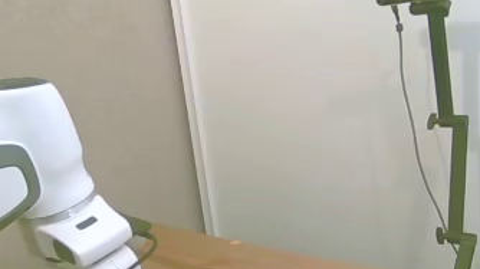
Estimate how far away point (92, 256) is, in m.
0.55
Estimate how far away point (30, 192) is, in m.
0.52
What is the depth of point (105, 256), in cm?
56.2
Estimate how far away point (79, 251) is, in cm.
54.0
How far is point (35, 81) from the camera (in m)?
0.55
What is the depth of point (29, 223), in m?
0.57
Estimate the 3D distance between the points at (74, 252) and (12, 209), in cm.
7.3
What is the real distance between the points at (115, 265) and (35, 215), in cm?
9.5
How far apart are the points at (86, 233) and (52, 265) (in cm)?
11.9
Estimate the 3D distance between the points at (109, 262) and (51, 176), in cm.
10.2
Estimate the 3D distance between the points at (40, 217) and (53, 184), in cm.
3.7
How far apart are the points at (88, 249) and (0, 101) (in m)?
0.16
